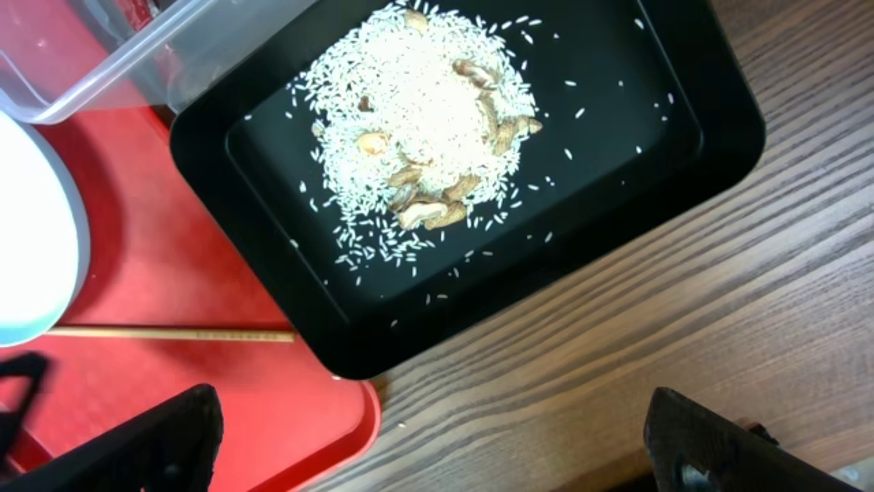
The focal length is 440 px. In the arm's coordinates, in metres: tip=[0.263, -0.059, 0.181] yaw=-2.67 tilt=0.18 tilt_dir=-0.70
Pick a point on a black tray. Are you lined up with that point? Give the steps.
Black tray: pixel (620, 190)
Spot straight below the gripper: (456, 224)
Gap right in the image ~ 0.097 m
Gap up in the image ~ 0.022 m
Image right, in the arm's axes = (cos(yaw), sin(yaw)) = (cos(-2.67), sin(-2.67)) = (-0.891, -0.454)
Image up, in the arm's axes = (-sin(yaw), cos(yaw)) = (0.454, -0.891)
Move = gap right * image right + gap up * image up = 0.097 * (-0.891, -0.454) + 0.022 * (0.454, -0.891) = (-0.076, -0.064) m
Target = tip + move = (0.263, -0.059) + (-0.076, -0.064) = (0.187, -0.123) m
Distance to move = sqrt((-0.076)**2 + (-0.064)**2) = 0.099 m
Lined up (within 0.02 m)? 0.099 >= 0.02, so no
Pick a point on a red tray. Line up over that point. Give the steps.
Red tray: pixel (171, 279)
Spot straight below the gripper: (456, 224)
Gap right in the image ~ -0.200 m
Gap up in the image ~ -0.045 m
Image right, in the arm's axes = (cos(yaw), sin(yaw)) = (cos(-2.67), sin(-2.67)) = (-0.891, -0.454)
Image up, in the arm's axes = (-sin(yaw), cos(yaw)) = (0.454, -0.891)
Move = gap right * image right + gap up * image up = -0.200 * (-0.891, -0.454) + (-0.045) * (0.454, -0.891) = (0.158, 0.131) m
Target = tip + move = (0.263, -0.059) + (0.158, 0.131) = (0.421, 0.072) m
Distance to move = sqrt(0.158**2 + 0.131**2) = 0.205 m
Lined up to begin with (within 0.02 m)? 0.205 >= 0.02, so no
